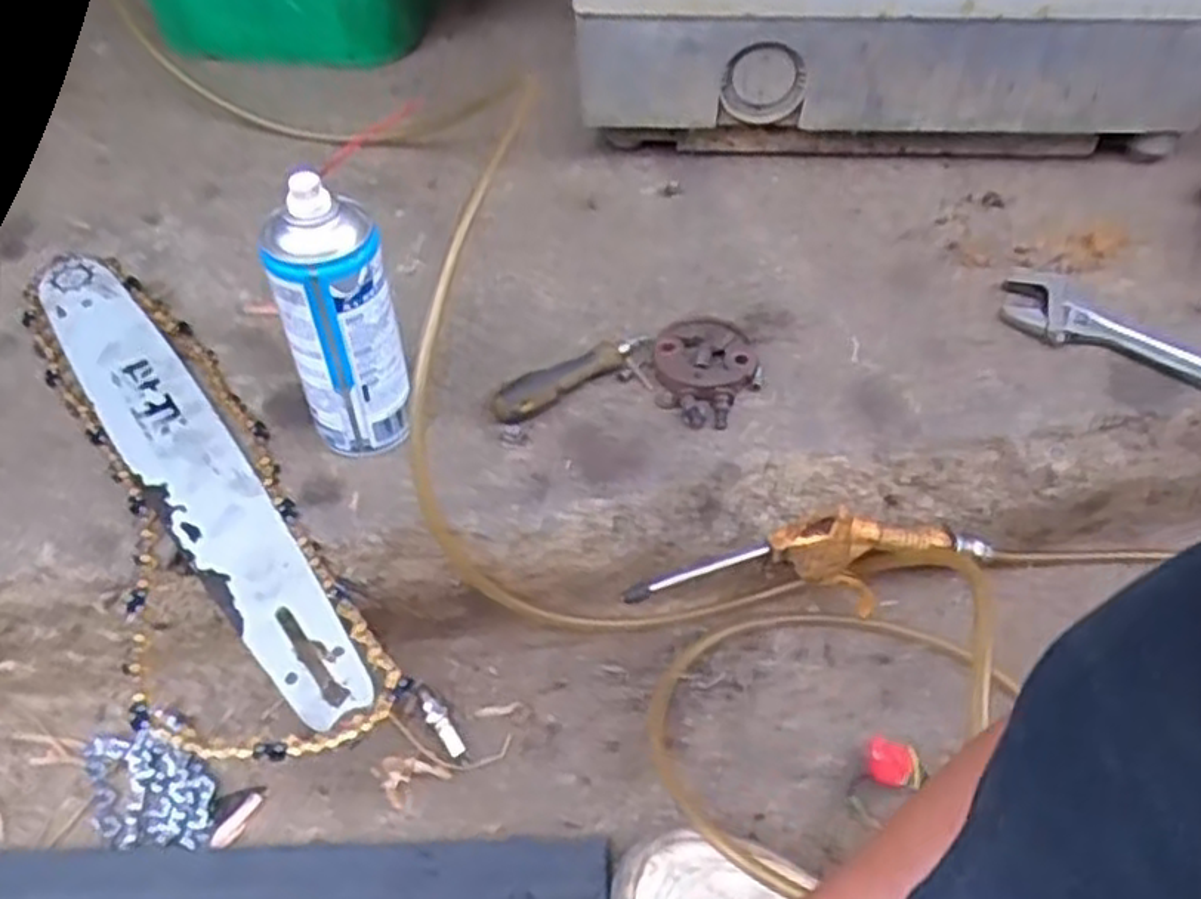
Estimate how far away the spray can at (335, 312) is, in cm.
58.4
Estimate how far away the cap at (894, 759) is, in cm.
61.8
